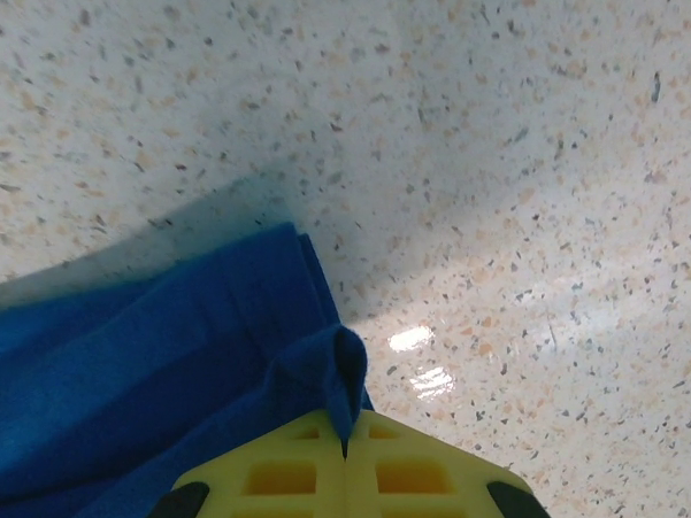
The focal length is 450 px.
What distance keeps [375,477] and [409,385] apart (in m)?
0.074

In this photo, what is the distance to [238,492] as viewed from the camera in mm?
62

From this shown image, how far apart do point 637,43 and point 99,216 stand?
150mm

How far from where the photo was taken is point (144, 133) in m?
0.109

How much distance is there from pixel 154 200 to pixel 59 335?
4.3 centimetres

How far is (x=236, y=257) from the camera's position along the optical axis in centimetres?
11.6

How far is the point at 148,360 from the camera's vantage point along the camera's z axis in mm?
116

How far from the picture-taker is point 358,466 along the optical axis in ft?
0.219

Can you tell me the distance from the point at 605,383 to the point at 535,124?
8.8cm

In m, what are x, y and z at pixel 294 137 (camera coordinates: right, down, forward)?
(-0.013, -0.031, 0.115)

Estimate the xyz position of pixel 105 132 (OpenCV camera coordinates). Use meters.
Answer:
(-0.058, -0.030, 0.107)

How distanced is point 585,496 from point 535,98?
5.41 inches

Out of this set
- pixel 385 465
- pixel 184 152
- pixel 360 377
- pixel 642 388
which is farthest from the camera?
pixel 642 388

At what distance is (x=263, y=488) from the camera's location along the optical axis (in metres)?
0.071

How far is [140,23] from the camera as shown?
10.4 cm

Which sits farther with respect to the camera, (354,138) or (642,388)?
(642,388)

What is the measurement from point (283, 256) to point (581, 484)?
13.3cm

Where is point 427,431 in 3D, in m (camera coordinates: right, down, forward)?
(0.026, 0.054, 0.141)

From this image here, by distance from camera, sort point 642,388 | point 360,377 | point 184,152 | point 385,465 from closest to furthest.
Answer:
point 385,465 → point 360,377 → point 184,152 → point 642,388

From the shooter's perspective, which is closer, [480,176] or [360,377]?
[360,377]

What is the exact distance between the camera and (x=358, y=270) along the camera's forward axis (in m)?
0.125

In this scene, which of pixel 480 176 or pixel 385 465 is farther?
pixel 480 176

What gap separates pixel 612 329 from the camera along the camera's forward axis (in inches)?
5.67
